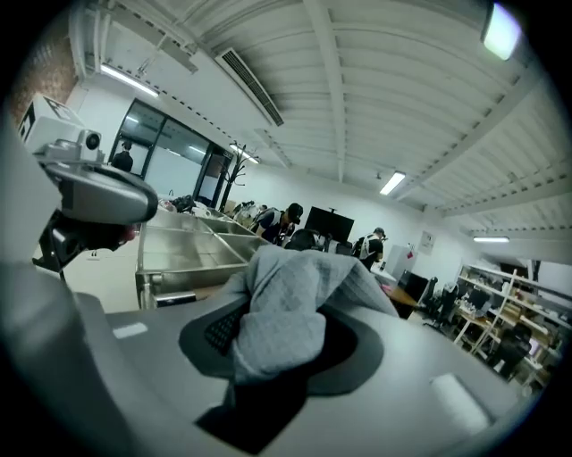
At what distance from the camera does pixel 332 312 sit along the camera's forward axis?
6.6cm

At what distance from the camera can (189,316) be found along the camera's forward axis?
0.052 meters
